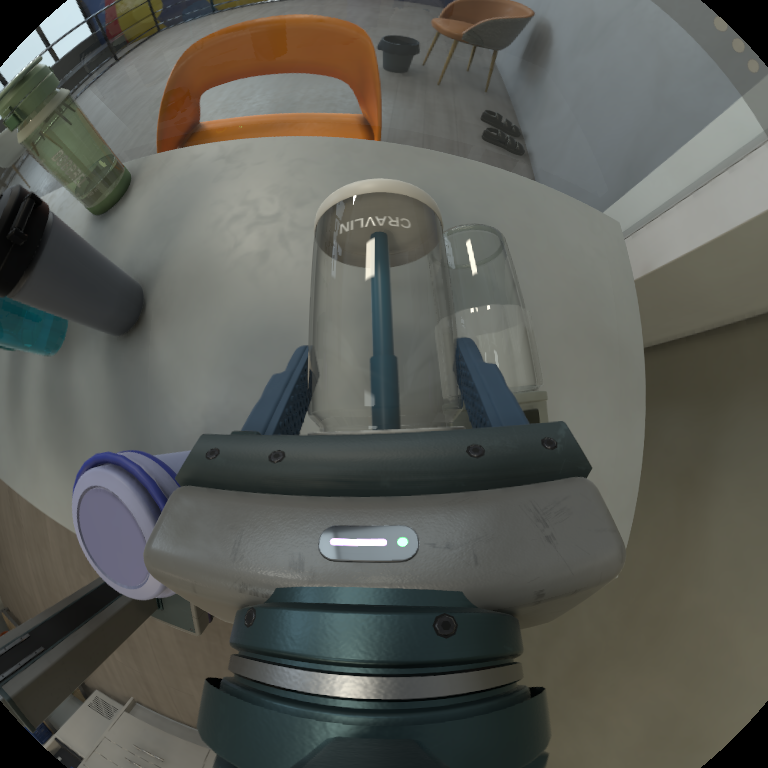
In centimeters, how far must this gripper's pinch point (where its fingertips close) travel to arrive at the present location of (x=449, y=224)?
18.6

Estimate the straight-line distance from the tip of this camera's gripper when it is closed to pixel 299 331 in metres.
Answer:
0.104

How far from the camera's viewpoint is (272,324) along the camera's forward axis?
0.234m

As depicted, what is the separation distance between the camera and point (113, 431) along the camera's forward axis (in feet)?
0.673

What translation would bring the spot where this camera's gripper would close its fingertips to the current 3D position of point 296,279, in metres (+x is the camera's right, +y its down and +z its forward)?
(-0.076, -0.075, 0.077)

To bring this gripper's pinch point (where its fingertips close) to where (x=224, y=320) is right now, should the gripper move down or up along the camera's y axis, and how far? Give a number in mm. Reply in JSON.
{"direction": "up", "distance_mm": 40}

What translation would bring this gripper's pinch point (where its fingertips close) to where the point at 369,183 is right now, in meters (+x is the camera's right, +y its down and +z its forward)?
(-0.008, -0.084, -0.037)

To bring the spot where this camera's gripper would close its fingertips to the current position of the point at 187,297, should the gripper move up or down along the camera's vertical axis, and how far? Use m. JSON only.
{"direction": "up", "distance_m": 0.065}

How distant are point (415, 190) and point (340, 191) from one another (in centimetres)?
3.8

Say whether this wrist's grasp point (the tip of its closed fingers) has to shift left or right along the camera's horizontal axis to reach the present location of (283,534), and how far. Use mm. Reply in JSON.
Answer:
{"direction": "left", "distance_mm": 21}

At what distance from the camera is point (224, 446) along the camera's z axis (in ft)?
0.250

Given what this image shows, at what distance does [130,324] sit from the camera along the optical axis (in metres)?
0.210

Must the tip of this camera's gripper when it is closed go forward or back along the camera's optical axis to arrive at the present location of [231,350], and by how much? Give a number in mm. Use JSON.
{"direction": "forward", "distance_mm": 65}

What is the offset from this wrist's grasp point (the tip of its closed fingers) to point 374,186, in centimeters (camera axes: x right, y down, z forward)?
(-0.5, -8.2, -3.8)

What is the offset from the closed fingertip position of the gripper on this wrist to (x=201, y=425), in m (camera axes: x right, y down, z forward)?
(-0.154, 0.050, 0.055)

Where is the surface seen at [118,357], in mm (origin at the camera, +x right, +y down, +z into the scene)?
(-261, -26, 213)

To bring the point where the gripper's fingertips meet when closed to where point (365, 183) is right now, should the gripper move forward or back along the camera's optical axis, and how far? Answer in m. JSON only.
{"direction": "back", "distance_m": 0.037}

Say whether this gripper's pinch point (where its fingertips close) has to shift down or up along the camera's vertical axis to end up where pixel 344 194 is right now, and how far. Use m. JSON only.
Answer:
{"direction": "up", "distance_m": 0.080}
